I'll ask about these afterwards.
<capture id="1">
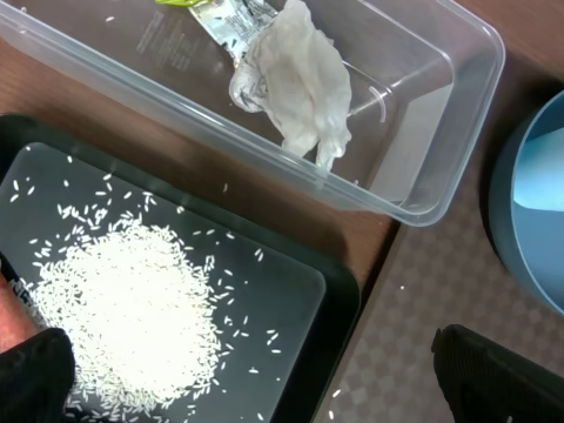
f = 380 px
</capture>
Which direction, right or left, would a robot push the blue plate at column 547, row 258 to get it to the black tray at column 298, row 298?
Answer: left
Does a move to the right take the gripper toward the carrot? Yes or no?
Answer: No.
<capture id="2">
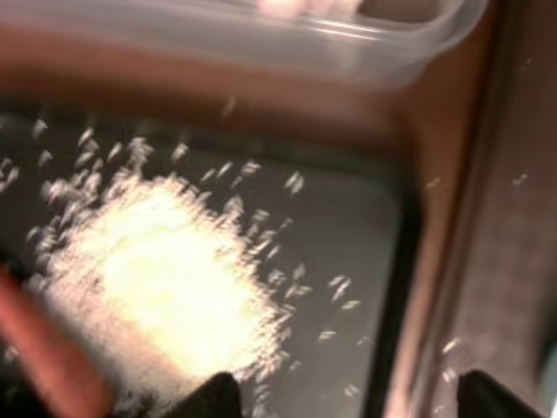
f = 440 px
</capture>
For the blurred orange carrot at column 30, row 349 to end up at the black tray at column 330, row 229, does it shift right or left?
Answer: right
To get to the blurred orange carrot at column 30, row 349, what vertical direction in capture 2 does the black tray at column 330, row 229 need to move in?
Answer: down
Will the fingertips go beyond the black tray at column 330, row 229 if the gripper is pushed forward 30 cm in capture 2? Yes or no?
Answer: Yes.
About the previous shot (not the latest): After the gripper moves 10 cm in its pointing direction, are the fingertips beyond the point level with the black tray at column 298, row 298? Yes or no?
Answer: No.
